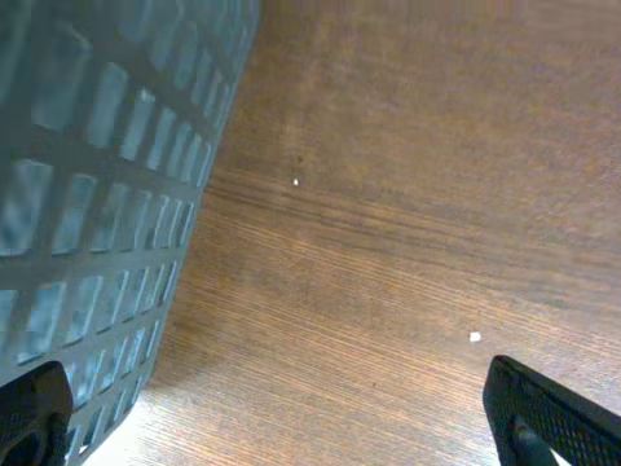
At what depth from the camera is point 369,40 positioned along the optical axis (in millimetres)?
295

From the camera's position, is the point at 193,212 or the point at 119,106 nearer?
the point at 119,106

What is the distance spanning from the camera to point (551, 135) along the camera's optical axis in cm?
27.8

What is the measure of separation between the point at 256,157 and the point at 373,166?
8.2cm

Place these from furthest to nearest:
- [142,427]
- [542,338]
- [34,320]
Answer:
[142,427] → [542,338] → [34,320]

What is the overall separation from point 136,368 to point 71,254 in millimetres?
128

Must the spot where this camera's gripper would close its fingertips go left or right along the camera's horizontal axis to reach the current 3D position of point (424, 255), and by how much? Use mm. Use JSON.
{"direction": "right", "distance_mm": 83}

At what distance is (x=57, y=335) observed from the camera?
0.467 feet

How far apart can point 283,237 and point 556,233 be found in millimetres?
175

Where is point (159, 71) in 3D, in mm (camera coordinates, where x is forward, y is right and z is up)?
(162, -60, 64)

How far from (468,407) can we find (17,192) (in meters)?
0.275

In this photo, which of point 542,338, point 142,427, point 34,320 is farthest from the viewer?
point 142,427

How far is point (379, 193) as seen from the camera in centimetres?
28.9

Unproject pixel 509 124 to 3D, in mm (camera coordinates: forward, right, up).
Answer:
(281, 128, 70)

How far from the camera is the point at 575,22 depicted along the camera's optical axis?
280 mm

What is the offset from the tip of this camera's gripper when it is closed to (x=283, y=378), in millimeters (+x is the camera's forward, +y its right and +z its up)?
(194, -11, -67)

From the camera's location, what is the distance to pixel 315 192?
0.294 metres

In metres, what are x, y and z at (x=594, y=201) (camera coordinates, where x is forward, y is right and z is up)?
(0.273, 0.177, 0.020)

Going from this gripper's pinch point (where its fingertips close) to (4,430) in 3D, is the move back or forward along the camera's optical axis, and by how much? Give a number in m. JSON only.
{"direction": "back", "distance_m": 0.024}

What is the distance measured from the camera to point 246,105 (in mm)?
303

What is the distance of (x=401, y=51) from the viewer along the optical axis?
292 mm

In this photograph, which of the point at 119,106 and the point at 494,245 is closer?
the point at 119,106

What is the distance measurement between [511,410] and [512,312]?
0.680 ft

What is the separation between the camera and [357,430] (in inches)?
11.09

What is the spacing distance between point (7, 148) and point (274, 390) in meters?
0.236

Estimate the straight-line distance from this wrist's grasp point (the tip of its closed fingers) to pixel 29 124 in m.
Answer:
0.090

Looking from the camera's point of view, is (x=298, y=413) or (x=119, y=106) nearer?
(x=119, y=106)
